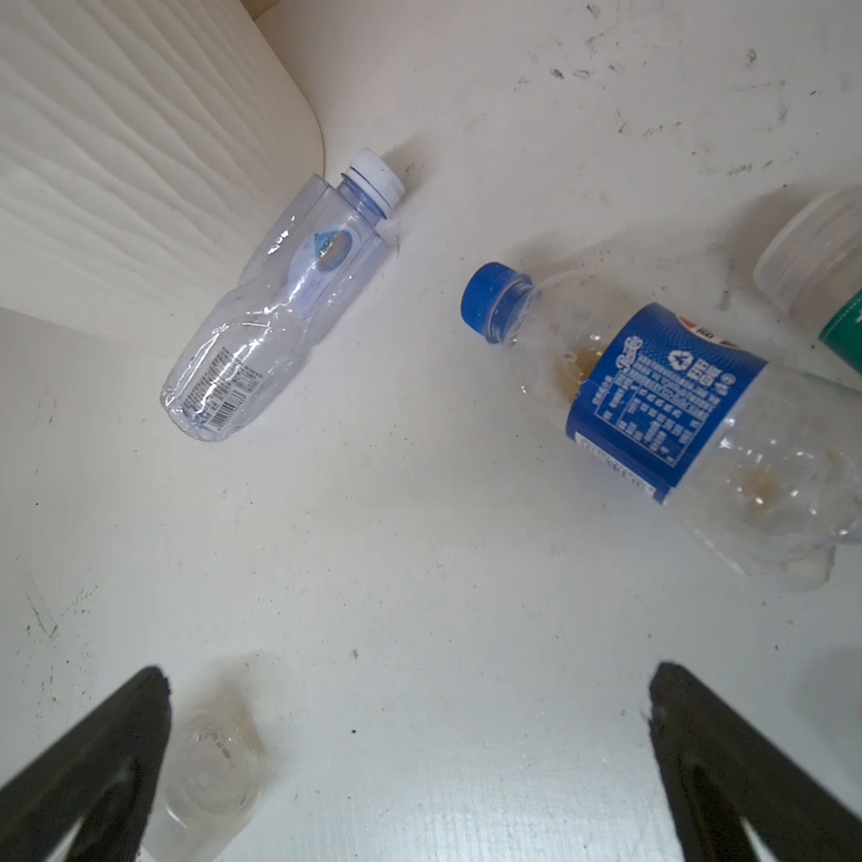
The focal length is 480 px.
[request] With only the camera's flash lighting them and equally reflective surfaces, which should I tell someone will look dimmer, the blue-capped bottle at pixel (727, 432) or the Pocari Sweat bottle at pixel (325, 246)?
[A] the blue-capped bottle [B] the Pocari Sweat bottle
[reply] B
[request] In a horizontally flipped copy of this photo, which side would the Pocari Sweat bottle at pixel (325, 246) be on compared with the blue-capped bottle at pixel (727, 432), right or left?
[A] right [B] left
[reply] A
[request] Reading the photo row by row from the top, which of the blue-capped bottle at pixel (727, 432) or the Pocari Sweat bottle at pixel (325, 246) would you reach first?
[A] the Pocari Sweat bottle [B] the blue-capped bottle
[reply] A
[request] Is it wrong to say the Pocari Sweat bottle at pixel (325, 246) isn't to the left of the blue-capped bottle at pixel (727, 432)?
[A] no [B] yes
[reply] B
